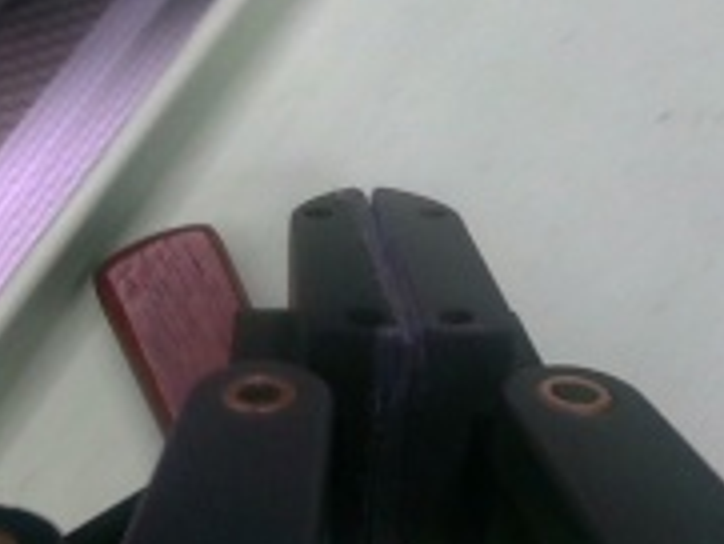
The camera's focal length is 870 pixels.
What's the straight distance from the spot at <42, 150> over to the red-handled knife at <166, 298>? Answer in a sentence. The distance is about 29 mm.
What's the straight distance from the spot at <674, 142> over to the spot at <206, 14>? Answer in a sentence. The distance is about 66 mm.
What's the straight distance from the spot at <30, 170> over to the spot at <130, 462>? Answer in a sentence. The distance is about 40 mm.
What's the straight distance from the spot at <286, 390> over to the spot at <542, 50>? Answer in a sentence. The distance is about 67 mm.
